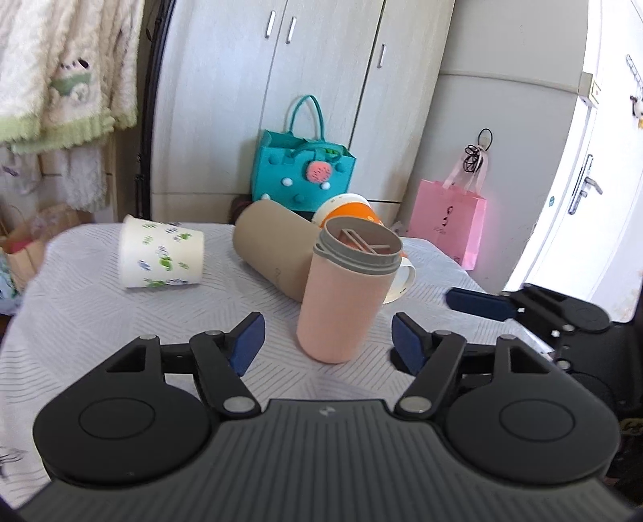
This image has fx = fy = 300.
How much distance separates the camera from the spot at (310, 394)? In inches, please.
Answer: 8 inches or so.
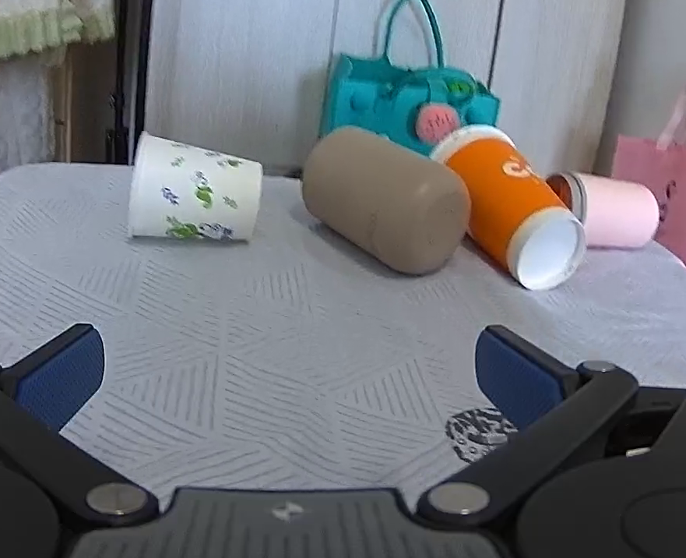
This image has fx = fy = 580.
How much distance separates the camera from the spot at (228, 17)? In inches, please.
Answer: 38 inches or so.
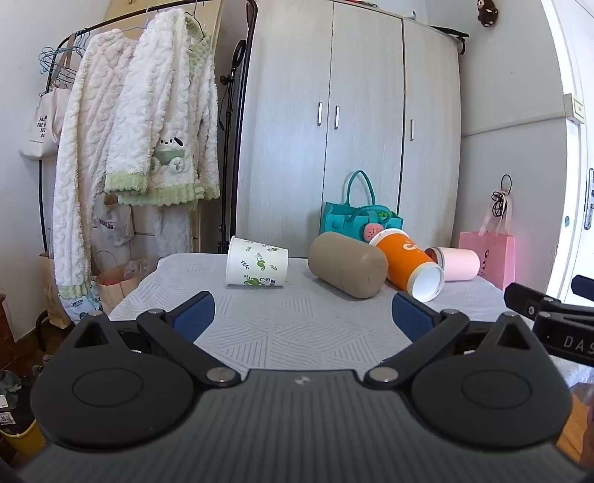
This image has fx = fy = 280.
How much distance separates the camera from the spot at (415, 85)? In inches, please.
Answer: 42 inches or so.
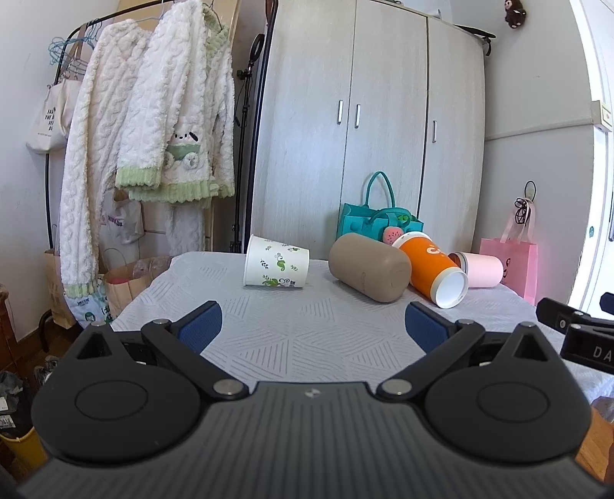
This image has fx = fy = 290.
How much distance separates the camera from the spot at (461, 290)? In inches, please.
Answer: 14 inches or so.
